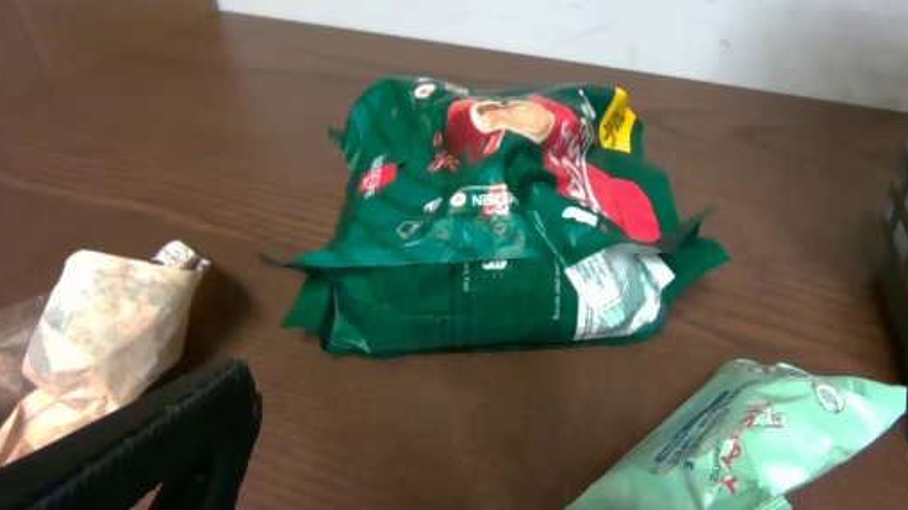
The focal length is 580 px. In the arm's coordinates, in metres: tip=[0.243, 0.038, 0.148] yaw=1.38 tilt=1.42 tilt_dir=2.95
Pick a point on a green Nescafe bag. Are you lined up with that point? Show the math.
Green Nescafe bag: at (516, 243)
Spot straight below the gripper: below the picture
Gap right in the picture ≈ -0.005 m
Gap up in the picture ≈ 0.153 m
Picture right, in the arm's axes = (cos(yaw), sin(yaw)) = (cos(1.38), sin(1.38)) = (0.190, 0.982)
Picture up, in the arm's axes = (-sin(yaw), cos(yaw)) = (-0.982, 0.190)
Move = gap right * picture right + gap up * picture up = -0.005 * (0.190, 0.982) + 0.153 * (-0.982, 0.190) = (-0.151, 0.024) m
New position = tip + move = (0.243, 0.038) + (-0.151, 0.024) = (0.092, 0.062) m
Distance to move = sqrt((-0.151)^2 + 0.024^2) = 0.153 m
Lined up (within 0.02 m)? 0.153 >= 0.02, so no
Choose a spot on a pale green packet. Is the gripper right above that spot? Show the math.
Pale green packet: at (773, 423)
Spot straight below the gripper: below the picture
Gap right in the picture ≈ 0.095 m
Gap up in the picture ≈ 0.068 m
Picture right, in the arm's axes = (cos(yaw), sin(yaw)) = (cos(1.38), sin(1.38)) = (0.190, 0.982)
Picture up, in the arm's axes = (-sin(yaw), cos(yaw)) = (-0.982, 0.190)
Move = gap right * picture right + gap up * picture up = 0.095 * (0.190, 0.982) + 0.068 * (-0.982, 0.190) = (-0.049, 0.106) m
New position = tip + move = (0.243, 0.038) + (-0.049, 0.106) = (0.194, 0.144) m
Distance to move = sqrt((-0.049)^2 + 0.106^2) = 0.117 m
Lined up (within 0.02 m)? 0.117 >= 0.02, so no
